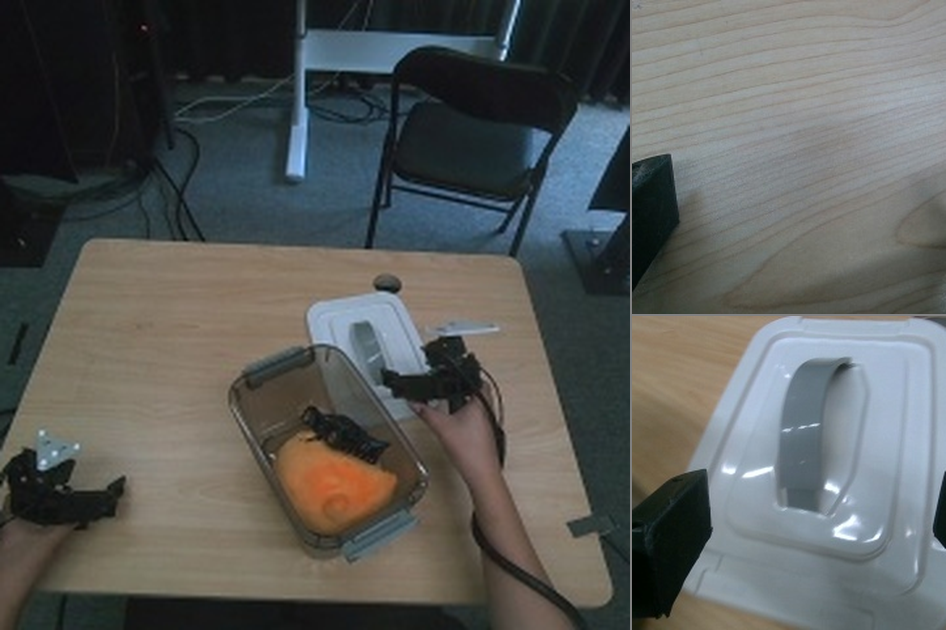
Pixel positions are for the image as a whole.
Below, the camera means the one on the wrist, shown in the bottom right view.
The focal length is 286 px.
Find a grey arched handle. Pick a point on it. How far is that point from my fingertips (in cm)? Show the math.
Where the fingertips would meet: at (816, 489), depth ≈ 11.2 cm
Grey arched handle: at (809, 434), depth ≈ 15.3 cm
Ahead = object depth - fingertip depth = 15.3 - 11.2 = 4.1 cm
Right of the fingertips ≈ 0.0 cm
Down from the fingertips ≈ -2.7 cm
Distance = √(ahead² + right² + down²) = √(4.1² + 0.0² + (-2.7)²) = 4.9 cm
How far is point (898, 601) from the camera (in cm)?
14.2
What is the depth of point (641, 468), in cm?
21.2
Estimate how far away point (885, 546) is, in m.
0.159
